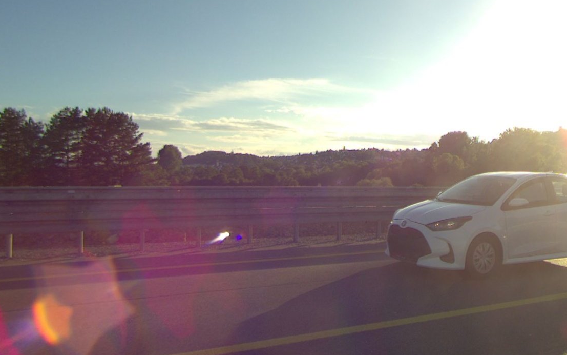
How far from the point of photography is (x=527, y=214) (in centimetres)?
709

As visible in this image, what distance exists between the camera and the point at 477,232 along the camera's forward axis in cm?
695

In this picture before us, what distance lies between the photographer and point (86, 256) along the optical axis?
8580 millimetres

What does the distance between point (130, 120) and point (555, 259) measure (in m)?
81.6

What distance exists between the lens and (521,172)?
816 centimetres

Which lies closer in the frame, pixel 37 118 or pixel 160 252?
pixel 160 252

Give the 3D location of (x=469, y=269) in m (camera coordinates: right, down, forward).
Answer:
(2.73, 1.30, 7.11)

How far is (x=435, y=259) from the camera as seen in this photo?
755 cm

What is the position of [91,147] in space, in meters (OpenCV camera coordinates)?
(-28.57, -4.43, 81.83)

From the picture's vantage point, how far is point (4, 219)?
29.4 feet

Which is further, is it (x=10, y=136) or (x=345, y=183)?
(x=10, y=136)

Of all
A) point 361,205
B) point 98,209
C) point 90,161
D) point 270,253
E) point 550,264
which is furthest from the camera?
point 90,161

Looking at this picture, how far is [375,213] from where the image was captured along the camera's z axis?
11156 mm

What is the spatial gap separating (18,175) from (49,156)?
469cm

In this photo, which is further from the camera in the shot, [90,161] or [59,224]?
[90,161]

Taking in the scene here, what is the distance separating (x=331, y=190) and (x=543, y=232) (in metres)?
4.67

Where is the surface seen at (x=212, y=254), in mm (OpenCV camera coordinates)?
(-1121, 1205, 8557)

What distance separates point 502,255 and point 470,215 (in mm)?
710

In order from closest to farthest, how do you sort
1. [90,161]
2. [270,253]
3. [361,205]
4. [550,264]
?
[550,264] < [270,253] < [361,205] < [90,161]

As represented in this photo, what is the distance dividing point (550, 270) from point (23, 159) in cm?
8493

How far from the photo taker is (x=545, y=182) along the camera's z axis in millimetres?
7462

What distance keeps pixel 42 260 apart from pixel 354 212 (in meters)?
5.88

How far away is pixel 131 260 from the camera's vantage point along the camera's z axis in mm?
8071
